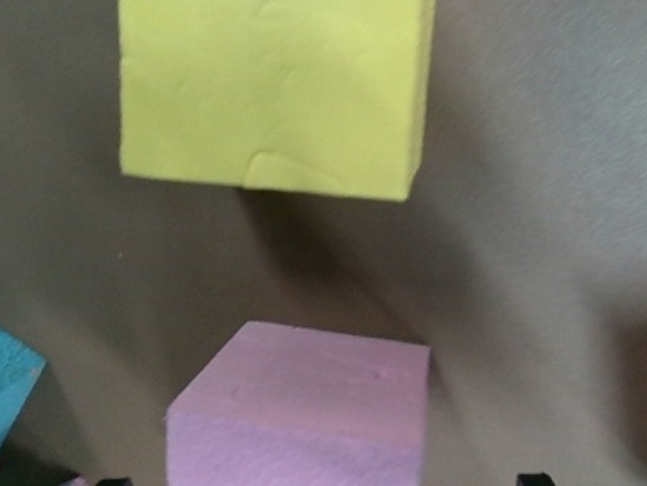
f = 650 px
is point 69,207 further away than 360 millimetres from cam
no
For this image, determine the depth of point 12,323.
225 millimetres
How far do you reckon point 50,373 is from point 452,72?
166 millimetres
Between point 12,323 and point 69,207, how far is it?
47 millimetres
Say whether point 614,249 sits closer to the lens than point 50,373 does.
yes
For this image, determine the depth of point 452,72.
178 millimetres
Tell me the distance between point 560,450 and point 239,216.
124 millimetres
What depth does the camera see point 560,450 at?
197 millimetres
